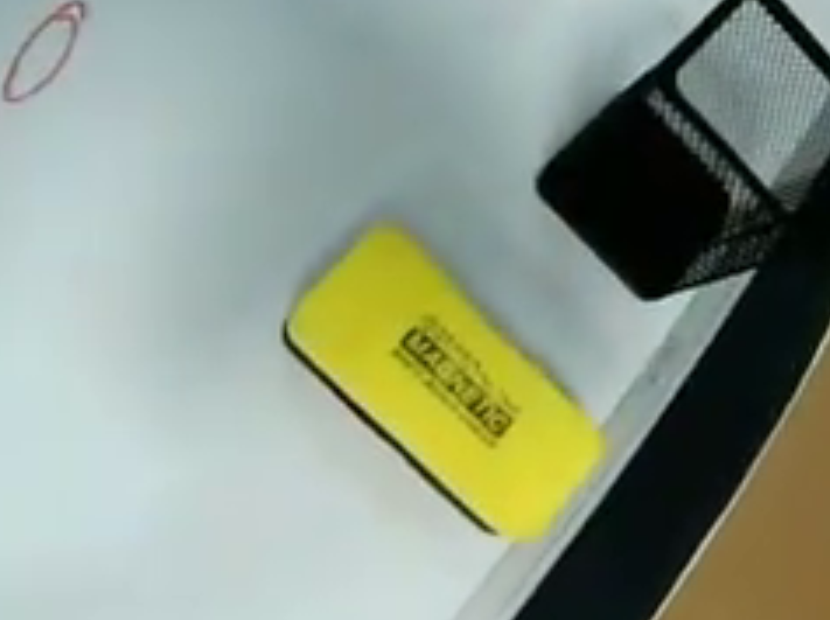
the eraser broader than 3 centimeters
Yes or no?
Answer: yes
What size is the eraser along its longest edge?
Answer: 11.2 centimeters
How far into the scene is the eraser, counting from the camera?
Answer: 23.8 centimeters
